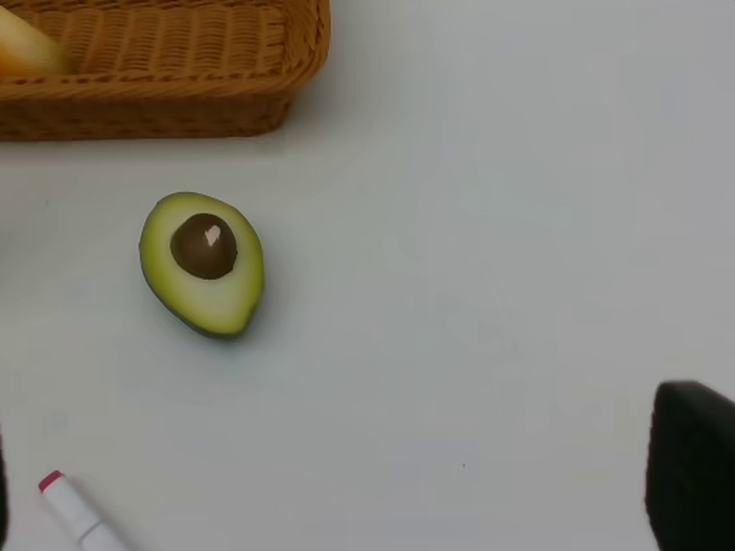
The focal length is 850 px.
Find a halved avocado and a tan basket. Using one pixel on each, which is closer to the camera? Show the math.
Halved avocado: pixel (202, 255), depth ~ 44.1 cm
Tan basket: pixel (192, 24), depth ~ 66.1 cm
Compare the depths: 44.1 < 66.1
Closer to the camera: halved avocado
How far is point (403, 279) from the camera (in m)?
0.48
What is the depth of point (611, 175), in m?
0.52
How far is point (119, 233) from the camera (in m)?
0.52
